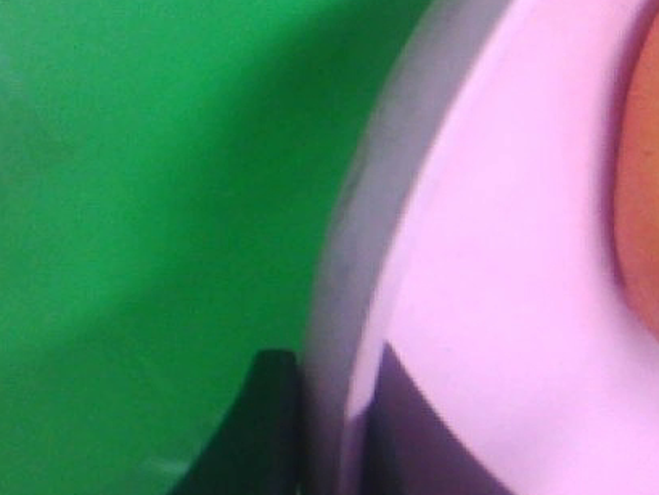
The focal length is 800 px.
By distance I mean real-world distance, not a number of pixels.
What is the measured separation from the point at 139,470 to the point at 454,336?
0.128 metres

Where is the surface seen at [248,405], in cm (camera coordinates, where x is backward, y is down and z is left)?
(-9.5, 1.8, 1.0)

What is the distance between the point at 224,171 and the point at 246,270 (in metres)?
0.031

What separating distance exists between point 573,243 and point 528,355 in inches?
0.84

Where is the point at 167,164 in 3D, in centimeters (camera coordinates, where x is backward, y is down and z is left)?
(-20.8, -2.2, 4.2)

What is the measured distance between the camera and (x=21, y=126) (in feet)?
0.604

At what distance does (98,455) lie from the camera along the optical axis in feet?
0.714

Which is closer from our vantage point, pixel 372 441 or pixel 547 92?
pixel 372 441

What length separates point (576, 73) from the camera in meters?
0.131

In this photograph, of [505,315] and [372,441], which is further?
[505,315]

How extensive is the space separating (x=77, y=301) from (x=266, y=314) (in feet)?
0.188

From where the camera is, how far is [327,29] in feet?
0.745

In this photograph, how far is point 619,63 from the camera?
13.7 centimetres

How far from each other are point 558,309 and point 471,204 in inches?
1.30

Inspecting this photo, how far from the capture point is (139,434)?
22.3cm

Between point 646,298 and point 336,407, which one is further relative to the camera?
point 646,298

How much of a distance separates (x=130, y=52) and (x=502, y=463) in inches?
4.99

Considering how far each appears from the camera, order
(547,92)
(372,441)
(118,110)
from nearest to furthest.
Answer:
(372,441) → (547,92) → (118,110)

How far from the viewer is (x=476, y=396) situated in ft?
0.451

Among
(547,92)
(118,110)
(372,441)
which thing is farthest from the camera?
(118,110)

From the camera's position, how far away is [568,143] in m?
0.136

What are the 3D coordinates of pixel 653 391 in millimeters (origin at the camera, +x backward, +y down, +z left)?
(-164, 28, -64)

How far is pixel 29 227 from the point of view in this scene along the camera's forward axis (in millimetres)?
191
